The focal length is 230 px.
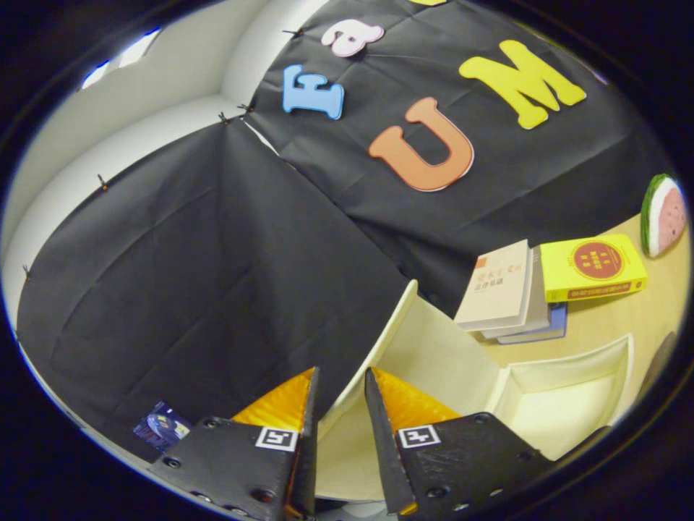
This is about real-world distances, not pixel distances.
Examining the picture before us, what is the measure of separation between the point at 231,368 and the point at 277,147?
1.096 metres

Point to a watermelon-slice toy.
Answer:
(663, 215)

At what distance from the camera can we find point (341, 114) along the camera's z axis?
0.730 m

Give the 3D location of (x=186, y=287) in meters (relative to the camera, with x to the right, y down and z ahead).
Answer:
(-0.577, 0.108, 0.684)

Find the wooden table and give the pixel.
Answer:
(644, 318)

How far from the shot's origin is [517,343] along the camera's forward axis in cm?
37.8

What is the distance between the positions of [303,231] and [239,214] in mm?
273

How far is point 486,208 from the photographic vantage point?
65.0 cm

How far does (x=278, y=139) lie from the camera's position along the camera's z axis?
93.2 cm

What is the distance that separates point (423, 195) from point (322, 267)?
0.482 meters

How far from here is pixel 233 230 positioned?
0.810m

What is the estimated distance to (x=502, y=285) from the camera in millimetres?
447

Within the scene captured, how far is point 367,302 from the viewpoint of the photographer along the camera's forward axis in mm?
892

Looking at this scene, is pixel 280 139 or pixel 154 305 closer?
pixel 154 305

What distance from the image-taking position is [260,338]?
751 mm

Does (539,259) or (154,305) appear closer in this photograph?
(539,259)

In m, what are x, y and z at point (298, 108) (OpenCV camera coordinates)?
(-0.216, -0.770, 0.799)

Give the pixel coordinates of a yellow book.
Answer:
(590, 267)

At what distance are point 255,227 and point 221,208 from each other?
176 mm

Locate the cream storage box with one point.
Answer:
[550,412]

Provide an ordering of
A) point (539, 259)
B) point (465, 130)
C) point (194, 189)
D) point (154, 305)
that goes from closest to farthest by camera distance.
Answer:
point (539, 259)
point (465, 130)
point (154, 305)
point (194, 189)
